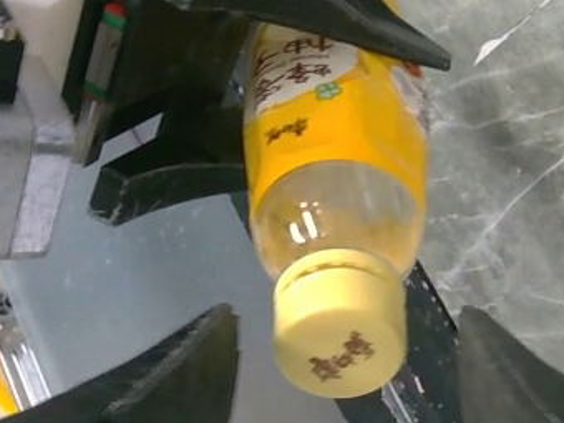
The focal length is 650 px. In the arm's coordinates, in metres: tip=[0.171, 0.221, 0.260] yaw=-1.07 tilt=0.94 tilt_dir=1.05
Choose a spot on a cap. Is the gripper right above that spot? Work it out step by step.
Cap: at (337, 297)
Where the gripper would land: (347, 316)
Offset right in the picture ≈ 0.005 m
Offset up in the picture ≈ 0.007 m
Picture right, in the arm's axes = (cos(yaw), sin(yaw)) = (cos(-1.07), sin(-1.07)) = (0.480, -0.877)
Picture up, in the arm's axes = (-sin(yaw), cos(yaw)) = (0.877, 0.480)
Move = offset right * picture right + offset up * picture up = 0.005 * (0.480, -0.877) + 0.007 * (0.877, 0.480) = (0.009, -0.001) m
Goal = tip + move = (0.171, 0.221) + (0.009, -0.001) = (0.180, 0.220) m
Distance to move = sqrt(0.009^2 + (-0.001)^2) = 0.009 m
Lined up (within 0.02 m)? 0.009 < 0.02, so yes
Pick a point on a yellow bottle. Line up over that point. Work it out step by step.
Yellow bottle: at (334, 113)
Where the gripper would land: (347, 316)
Offset right in the picture ≈ -0.030 m
Offset up in the picture ≈ 0.048 m
Picture right, in the arm's axes = (cos(yaw), sin(yaw)) = (cos(-1.07), sin(-1.07)) = (0.480, -0.877)
Picture up, in the arm's axes = (-sin(yaw), cos(yaw)) = (0.877, 0.480)
Move = offset right * picture right + offset up * picture up = -0.030 * (0.480, -0.877) + 0.048 * (0.877, 0.480) = (0.028, 0.049) m
Goal = tip + move = (0.171, 0.221) + (0.028, 0.049) = (0.199, 0.270) m
Distance to move = sqrt(0.028^2 + 0.049^2) = 0.056 m
Already lined up (within 0.02 m)? 0.056 >= 0.02, so no
